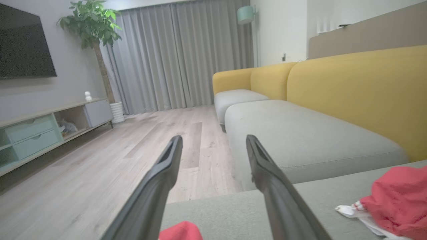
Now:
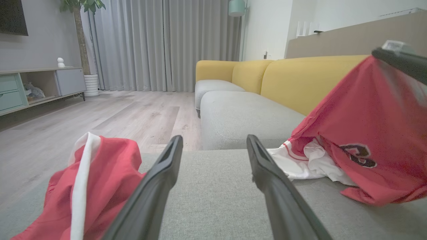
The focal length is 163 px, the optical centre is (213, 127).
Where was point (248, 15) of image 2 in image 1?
[258, 20]
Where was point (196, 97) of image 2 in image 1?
[218, 111]
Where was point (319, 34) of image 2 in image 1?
[345, 27]
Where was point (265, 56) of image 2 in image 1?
[283, 58]
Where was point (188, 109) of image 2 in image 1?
[211, 124]
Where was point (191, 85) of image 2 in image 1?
[209, 97]
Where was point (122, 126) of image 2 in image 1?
[151, 151]
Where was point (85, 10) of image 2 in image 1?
[104, 44]
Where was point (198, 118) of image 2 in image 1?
[224, 133]
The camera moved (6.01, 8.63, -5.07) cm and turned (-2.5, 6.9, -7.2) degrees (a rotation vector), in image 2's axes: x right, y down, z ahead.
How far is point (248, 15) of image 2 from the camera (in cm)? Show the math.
Same point in image 1: (258, 20)
Lens distortion: small
Without the rotation = (258, 20) rotated by (2.5, -6.9, 7.2) degrees = (252, 18)
Parallax in x = 252 − 248 = 4 px, too small to triangulate
Depth ≈ 283.3 cm
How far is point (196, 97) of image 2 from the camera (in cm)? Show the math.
Same point in image 1: (218, 111)
Lens distortion: small
Without the rotation = (218, 111) rotated by (2.5, -6.9, 7.2) degrees = (201, 103)
Parallax in y = 103 − 97 = 6 px, too small to triangulate
Depth ≈ 182.0 cm
